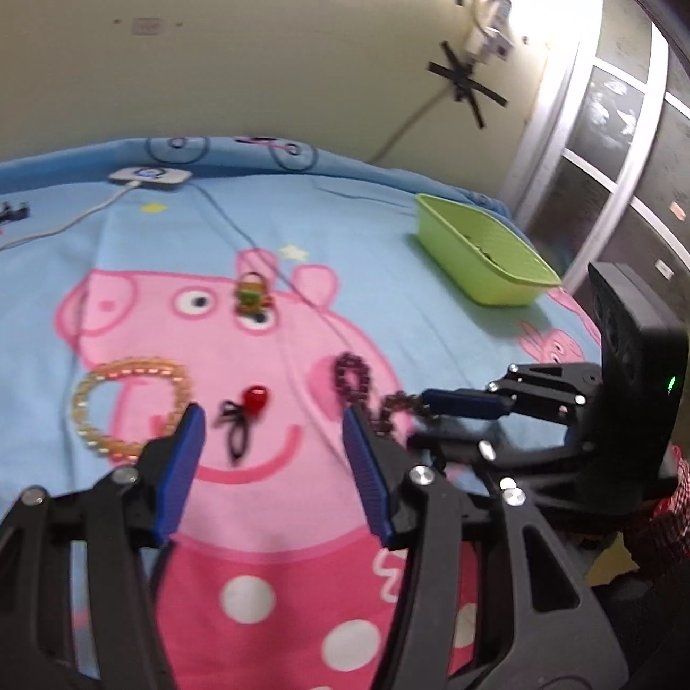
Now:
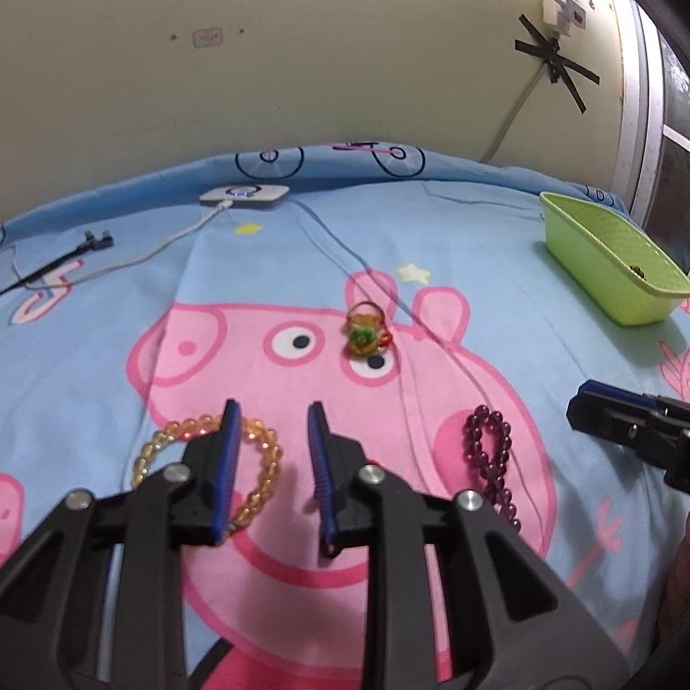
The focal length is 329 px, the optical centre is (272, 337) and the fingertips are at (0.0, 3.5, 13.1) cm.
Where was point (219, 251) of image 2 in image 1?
[129, 226]
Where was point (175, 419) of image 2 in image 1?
[103, 362]
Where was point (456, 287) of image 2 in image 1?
[329, 265]
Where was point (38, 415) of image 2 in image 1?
out of view
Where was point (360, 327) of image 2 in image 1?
[248, 291]
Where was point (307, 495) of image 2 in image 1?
[214, 414]
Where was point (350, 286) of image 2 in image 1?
[240, 260]
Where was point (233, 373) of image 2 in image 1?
[148, 326]
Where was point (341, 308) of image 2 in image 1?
[232, 277]
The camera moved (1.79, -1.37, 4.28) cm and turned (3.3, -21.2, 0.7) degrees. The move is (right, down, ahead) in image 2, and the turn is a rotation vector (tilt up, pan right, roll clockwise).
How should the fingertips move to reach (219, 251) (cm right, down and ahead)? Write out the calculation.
Same point in image 1: (129, 226)
Lens distortion: too large to triangulate
Depth ≈ 26.5 cm
Right of the camera ≈ -4.4 cm
Down from the camera ≈ -7.2 cm
Offset = (right, down, depth) - fingertips = (-4.4, -7.2, 26.5) - (0.0, 3.5, 13.1) = (-4.4, -10.7, 13.4) cm
Between the fingers? no
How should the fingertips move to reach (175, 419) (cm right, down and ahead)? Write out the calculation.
Same point in image 1: (103, 362)
Lens distortion: too large to triangulate
Depth ≈ 15.1 cm
Right of the camera ≈ -4.7 cm
Down from the camera ≈ 4.0 cm
Offset = (right, down, depth) - fingertips = (-4.7, 4.0, 15.1) - (0.0, 3.5, 13.1) = (-4.7, 0.5, 2.0) cm
Between the fingers? no
